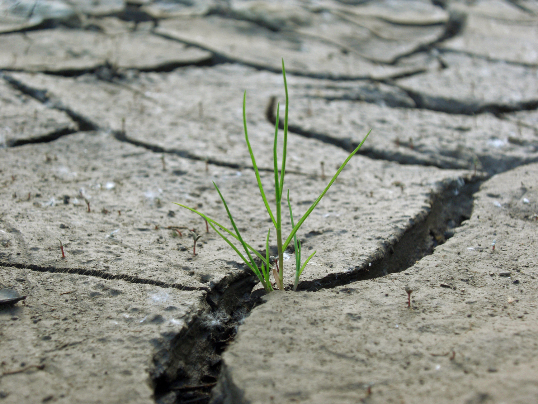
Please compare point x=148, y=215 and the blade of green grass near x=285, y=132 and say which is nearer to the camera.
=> The blade of green grass near x=285, y=132
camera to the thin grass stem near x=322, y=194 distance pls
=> Approximately 23.1 centimetres
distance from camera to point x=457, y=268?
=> Approximately 26.0 centimetres
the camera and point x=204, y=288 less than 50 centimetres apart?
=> Yes
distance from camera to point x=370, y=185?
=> Approximately 33.8 centimetres
